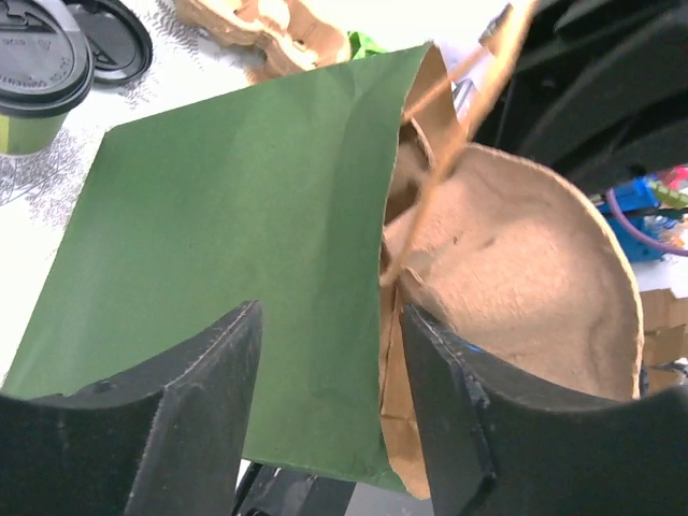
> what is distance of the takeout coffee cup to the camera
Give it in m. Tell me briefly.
Approximately 0.250 meters.
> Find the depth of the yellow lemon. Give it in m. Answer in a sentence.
I can't see the yellow lemon here.
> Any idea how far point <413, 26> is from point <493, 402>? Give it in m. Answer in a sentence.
It's about 0.814 meters.
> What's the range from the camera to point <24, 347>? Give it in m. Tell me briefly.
0.296 meters or so.
